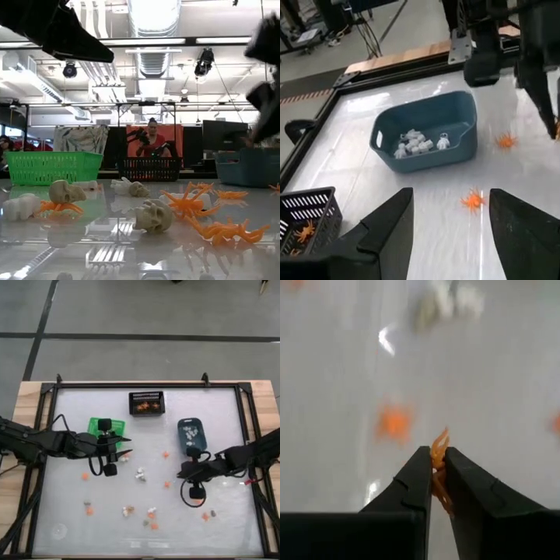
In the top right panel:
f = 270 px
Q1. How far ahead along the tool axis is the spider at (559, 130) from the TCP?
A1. It's 7.3 in.

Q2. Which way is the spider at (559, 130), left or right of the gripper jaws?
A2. Right, that's it.

